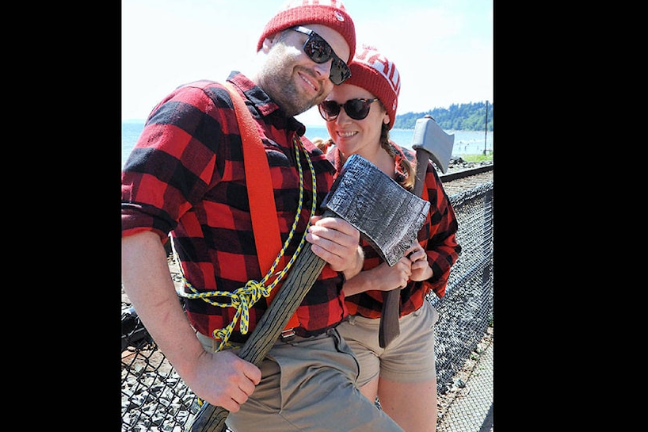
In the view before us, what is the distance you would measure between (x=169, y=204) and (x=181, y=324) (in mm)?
326

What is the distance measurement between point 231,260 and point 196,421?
53 centimetres

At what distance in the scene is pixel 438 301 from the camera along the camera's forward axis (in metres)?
4.60

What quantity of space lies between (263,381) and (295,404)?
0.41ft

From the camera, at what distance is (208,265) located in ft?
5.00

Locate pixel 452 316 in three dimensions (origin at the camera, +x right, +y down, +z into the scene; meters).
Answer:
(1.31, 1.02, 5.22)

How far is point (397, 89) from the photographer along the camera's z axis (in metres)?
2.56

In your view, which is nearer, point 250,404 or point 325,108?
point 250,404

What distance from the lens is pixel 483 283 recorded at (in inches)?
244

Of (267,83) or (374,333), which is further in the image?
(374,333)

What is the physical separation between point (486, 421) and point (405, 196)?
10.4 ft

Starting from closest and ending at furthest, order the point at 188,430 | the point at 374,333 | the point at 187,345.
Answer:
the point at 187,345, the point at 188,430, the point at 374,333

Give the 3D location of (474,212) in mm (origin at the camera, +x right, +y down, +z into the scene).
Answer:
(1787, -47, 6089)

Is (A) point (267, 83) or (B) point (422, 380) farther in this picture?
(B) point (422, 380)

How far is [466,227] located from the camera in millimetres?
5791

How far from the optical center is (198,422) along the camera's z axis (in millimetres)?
1566

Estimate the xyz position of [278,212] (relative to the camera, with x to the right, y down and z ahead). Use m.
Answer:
(-0.14, -0.01, 1.56)

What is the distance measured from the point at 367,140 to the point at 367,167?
87 cm

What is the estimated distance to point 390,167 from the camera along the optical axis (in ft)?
8.69

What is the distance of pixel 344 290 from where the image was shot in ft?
7.41

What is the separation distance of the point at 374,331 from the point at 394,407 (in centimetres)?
40

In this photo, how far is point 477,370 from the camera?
503cm

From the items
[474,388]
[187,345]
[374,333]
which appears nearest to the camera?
[187,345]
